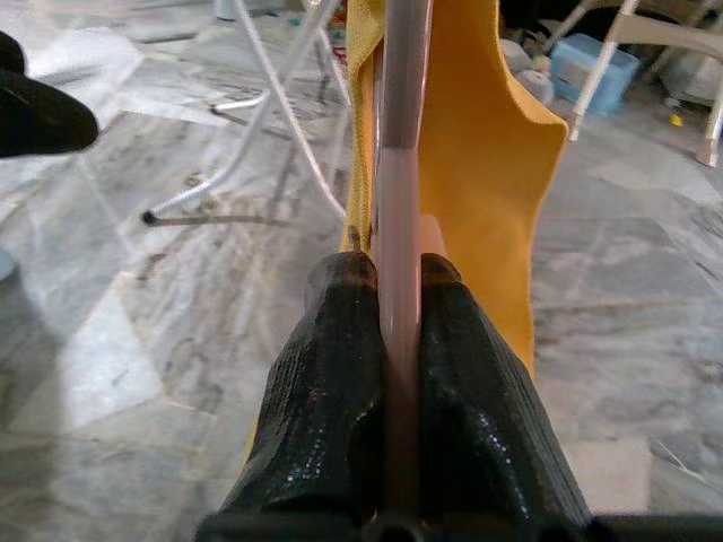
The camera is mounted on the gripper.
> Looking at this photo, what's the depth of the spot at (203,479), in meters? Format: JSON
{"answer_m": 0.742}
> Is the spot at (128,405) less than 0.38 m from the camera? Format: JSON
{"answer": false}
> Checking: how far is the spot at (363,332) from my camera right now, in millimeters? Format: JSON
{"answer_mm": 65}
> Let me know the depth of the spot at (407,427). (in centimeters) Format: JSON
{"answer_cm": 6.2}
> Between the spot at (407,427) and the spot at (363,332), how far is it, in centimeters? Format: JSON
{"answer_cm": 1.4}
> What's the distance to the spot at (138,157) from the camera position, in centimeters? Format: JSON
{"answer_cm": 119.7}
